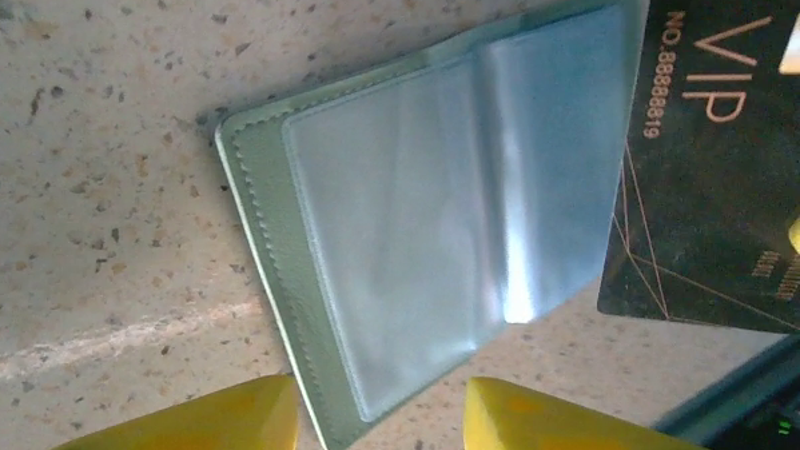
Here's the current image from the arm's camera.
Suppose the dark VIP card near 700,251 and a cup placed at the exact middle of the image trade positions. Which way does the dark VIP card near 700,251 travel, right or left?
Left
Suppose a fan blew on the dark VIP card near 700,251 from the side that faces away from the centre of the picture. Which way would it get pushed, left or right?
Left
